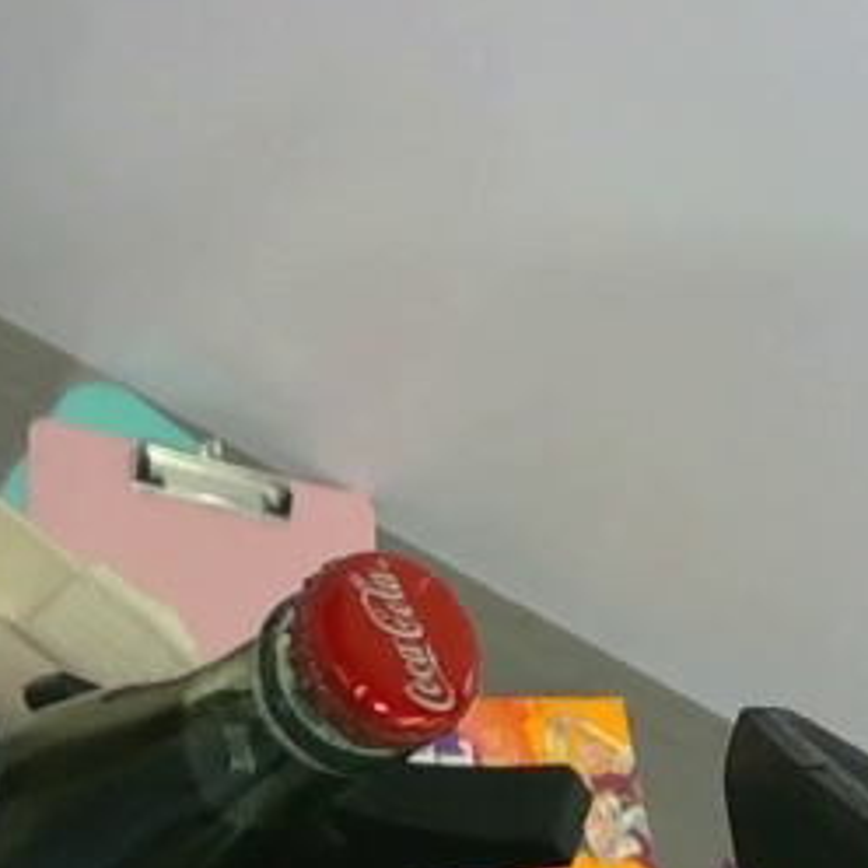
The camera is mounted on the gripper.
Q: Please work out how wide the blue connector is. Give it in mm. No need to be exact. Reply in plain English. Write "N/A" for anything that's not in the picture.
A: N/A
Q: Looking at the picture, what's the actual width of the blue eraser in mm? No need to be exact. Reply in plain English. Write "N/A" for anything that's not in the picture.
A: N/A
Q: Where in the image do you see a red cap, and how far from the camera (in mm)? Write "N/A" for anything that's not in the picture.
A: (369, 649), 185 millimetres
